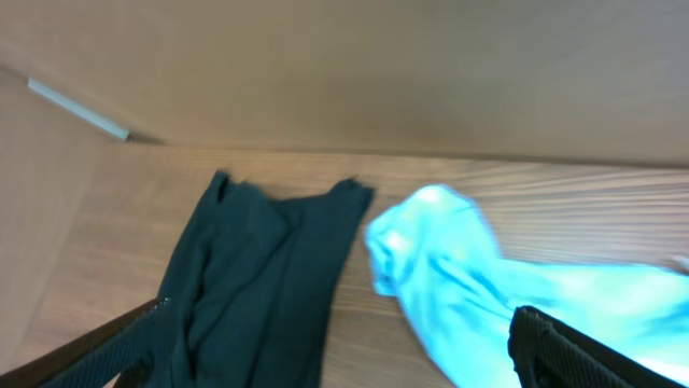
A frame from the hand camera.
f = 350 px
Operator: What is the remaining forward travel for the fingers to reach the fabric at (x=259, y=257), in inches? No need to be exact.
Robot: Roughly 9 in.
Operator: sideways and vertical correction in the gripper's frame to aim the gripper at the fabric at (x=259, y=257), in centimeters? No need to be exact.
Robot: It's 9 cm left and 15 cm down in the gripper's frame.
